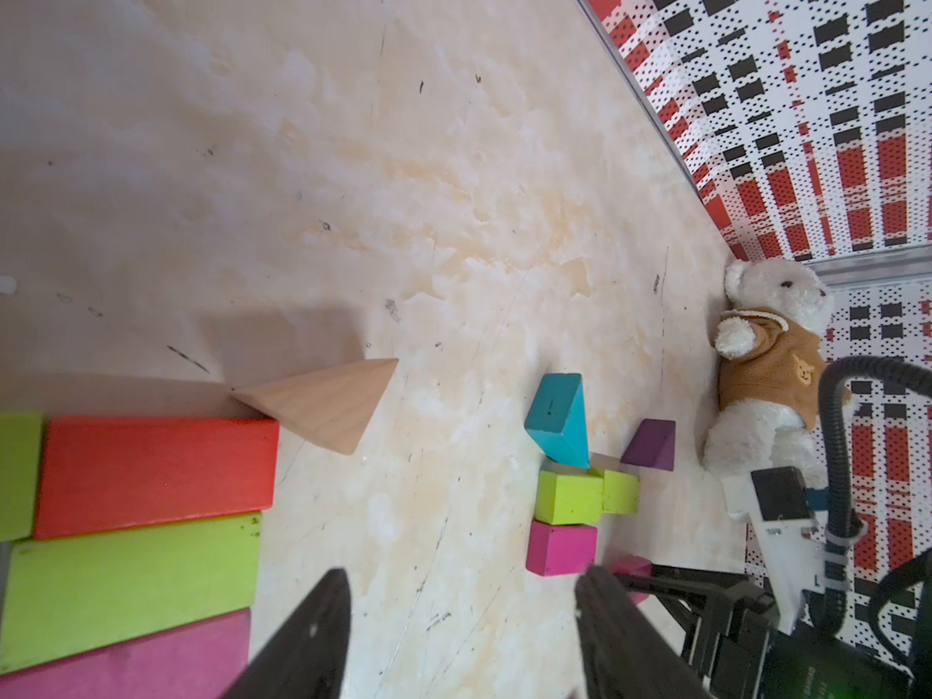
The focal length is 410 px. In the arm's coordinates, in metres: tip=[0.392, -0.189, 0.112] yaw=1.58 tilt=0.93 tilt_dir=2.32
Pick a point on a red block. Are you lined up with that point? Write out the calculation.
Red block: pixel (152, 473)
Going straight down, the gripper lands at: (294, 513)
Offset right in the picture ≈ -0.049 m
Offset up in the picture ≈ 0.021 m
Picture right, in the arm's axes = (cos(yaw), sin(yaw)) = (cos(1.58), sin(1.58)) = (-0.009, 1.000)
Picture up, in the arm's axes = (-sin(yaw), cos(yaw)) = (-1.000, -0.009)
Move = offset right × picture right + offset up × picture up = -0.049 × (-0.009, 1.000) + 0.021 × (-1.000, -0.009) = (-0.021, -0.049) m
Goal = tip + move = (0.392, -0.189) + (-0.021, -0.049) = (0.371, -0.238) m
Length of the move = √((-0.021)² + (-0.049)²) = 0.053 m
Lined up (within 0.02 m)? 0.053 ≥ 0.02, so no
